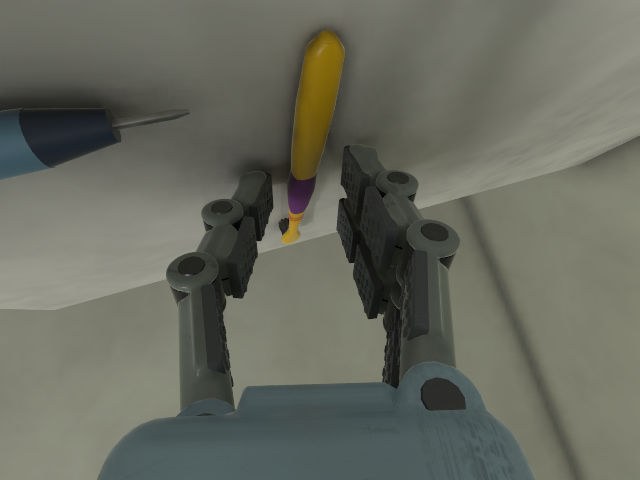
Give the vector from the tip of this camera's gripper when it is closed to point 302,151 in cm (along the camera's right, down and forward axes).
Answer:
(-0.1, -1.5, -2.4)

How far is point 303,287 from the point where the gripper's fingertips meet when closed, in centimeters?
43.6

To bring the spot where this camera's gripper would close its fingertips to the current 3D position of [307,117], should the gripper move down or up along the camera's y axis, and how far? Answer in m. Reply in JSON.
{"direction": "up", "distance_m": 0.020}

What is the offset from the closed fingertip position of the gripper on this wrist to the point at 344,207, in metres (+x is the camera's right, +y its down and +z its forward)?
(0.017, 0.003, 0.004)

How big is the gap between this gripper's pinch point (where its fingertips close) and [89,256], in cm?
13.5

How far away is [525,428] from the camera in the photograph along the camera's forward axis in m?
0.574

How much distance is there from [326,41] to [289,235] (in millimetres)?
158

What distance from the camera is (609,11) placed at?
0.366ft

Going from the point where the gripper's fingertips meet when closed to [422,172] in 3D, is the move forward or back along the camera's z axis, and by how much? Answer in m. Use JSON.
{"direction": "forward", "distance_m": 0.088}

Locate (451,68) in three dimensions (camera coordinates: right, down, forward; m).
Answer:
(0.046, -0.060, 0.116)

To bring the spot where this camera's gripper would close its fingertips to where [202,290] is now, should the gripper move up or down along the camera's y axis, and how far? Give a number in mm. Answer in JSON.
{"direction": "down", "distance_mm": 32}

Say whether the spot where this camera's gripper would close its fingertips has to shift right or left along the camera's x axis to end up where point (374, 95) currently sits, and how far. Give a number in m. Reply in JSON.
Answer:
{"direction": "right", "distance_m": 0.025}

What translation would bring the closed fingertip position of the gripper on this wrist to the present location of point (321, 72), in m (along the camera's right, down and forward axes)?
(0.006, -0.026, -0.059)

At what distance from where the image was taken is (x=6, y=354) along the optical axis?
482 millimetres

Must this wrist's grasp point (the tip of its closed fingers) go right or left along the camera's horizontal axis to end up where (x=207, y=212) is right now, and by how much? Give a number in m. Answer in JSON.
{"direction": "left", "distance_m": 0.034}

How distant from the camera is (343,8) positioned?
7.7 centimetres

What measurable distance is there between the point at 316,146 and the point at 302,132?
0.011m

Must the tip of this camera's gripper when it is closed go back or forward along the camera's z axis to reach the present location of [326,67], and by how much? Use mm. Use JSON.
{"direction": "back", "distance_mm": 60}

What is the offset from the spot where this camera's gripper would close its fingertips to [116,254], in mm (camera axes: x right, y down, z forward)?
(-117, 26, 55)
